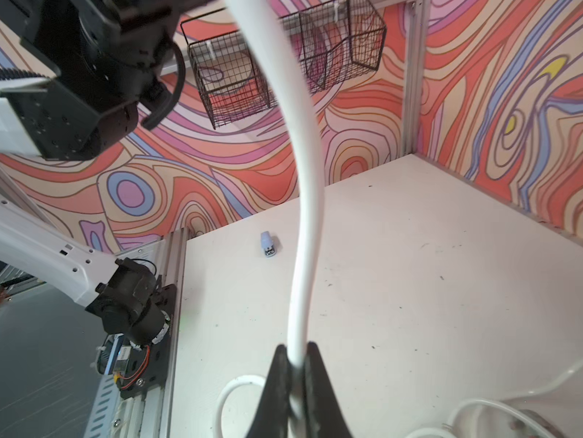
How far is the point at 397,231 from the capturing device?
52.2 centimetres

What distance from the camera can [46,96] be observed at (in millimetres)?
201

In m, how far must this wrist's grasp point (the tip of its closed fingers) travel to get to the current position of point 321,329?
0.330

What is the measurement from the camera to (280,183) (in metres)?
0.735

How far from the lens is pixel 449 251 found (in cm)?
45.6

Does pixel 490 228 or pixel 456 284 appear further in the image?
pixel 490 228

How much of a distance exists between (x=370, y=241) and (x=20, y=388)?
0.701 m

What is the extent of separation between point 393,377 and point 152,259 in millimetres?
591

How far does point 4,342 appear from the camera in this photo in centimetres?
53.5

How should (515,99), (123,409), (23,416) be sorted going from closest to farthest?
(123,409)
(23,416)
(515,99)

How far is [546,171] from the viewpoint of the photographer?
457 millimetres

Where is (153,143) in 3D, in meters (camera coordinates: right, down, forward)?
(-0.327, -0.167, 0.588)

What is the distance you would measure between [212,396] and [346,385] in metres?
0.198

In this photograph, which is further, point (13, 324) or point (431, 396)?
point (13, 324)

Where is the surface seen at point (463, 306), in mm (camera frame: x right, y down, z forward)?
(268, 127, 376)

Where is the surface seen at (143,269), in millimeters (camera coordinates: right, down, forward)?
(-248, 79, 415)

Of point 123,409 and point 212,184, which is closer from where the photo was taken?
point 123,409

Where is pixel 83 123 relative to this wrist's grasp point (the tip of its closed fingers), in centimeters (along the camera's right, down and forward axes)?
(-17.6, -12.5, 11.2)

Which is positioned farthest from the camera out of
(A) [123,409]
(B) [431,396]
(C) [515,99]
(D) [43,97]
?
(C) [515,99]

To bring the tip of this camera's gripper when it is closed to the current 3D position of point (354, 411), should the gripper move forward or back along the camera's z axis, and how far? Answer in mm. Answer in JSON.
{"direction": "forward", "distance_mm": 216}

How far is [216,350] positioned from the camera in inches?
16.44

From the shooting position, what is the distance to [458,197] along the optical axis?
21.99 inches

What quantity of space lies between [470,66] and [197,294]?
75.5 cm

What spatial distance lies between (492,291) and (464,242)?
0.334 ft

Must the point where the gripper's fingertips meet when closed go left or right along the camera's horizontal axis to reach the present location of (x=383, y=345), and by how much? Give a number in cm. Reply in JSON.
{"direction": "right", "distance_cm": 13.5}

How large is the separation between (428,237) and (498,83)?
0.326m

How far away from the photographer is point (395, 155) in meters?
0.796
